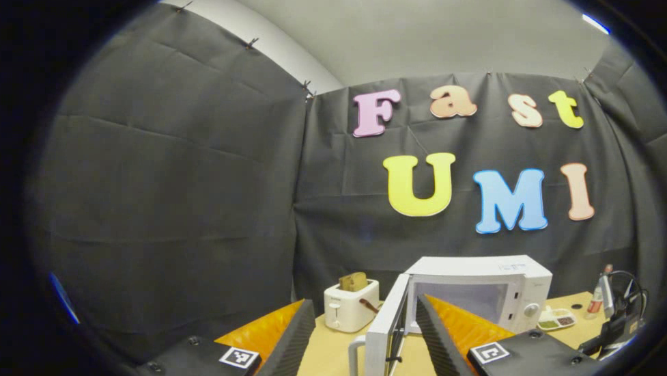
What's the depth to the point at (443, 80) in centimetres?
The camera is 104.1cm from the point at (443, 80).
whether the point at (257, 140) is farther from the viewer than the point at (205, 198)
Yes
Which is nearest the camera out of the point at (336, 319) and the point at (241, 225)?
That would be the point at (336, 319).
